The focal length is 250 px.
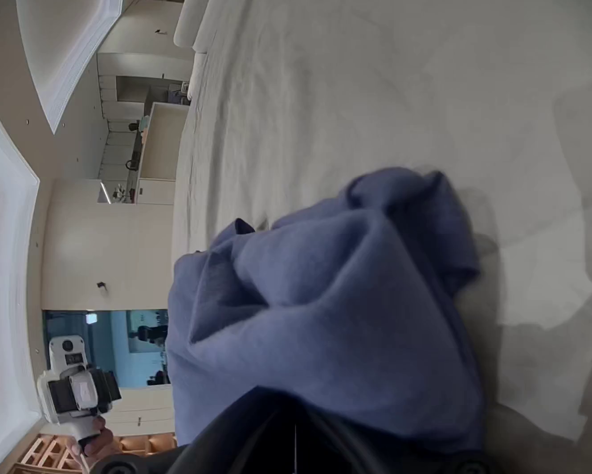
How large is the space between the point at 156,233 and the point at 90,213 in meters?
1.054

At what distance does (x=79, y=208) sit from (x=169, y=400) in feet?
9.922

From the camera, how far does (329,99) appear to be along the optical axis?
97 mm

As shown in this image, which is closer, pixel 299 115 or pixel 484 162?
pixel 484 162

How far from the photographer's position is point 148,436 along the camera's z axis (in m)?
1.888

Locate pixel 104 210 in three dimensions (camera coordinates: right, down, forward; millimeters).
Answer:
(-2697, -449, 2923)

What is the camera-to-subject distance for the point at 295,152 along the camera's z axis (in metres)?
0.118

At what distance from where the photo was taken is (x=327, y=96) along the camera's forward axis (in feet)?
0.322

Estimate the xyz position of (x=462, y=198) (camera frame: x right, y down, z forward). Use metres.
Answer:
(0.041, -0.010, 0.054)

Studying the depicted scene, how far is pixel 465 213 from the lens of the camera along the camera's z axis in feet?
0.176

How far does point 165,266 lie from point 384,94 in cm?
368.3

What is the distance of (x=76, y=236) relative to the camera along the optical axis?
2.634 meters

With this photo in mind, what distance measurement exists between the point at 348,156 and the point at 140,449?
3.235 meters

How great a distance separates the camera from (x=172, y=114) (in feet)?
13.070

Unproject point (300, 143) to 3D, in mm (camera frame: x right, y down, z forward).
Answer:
(2, -44, 115)

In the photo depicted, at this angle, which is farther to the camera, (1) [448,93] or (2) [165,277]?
(2) [165,277]

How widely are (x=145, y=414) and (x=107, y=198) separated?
315.1 cm

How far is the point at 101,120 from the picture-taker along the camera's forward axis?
14.605 feet

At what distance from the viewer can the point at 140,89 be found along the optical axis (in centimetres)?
452.9

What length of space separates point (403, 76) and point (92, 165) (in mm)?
6610

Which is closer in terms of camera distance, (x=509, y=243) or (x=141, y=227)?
(x=509, y=243)

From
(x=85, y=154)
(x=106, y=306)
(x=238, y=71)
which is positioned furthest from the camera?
(x=85, y=154)

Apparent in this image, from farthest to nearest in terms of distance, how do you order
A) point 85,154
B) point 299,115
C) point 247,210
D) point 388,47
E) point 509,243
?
point 85,154 → point 247,210 → point 299,115 → point 388,47 → point 509,243
